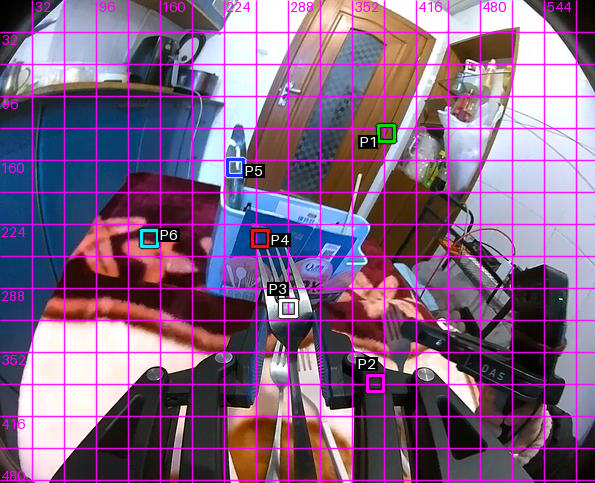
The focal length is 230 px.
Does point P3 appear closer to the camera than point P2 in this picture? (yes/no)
No.

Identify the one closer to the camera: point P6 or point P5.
point P5

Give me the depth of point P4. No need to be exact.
I'd estimate 8 inches.

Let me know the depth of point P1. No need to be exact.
The depth is 51 inches.

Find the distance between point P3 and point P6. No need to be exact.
The distance is about 10 inches.

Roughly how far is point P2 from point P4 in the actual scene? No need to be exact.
Somewhere around 7 inches.

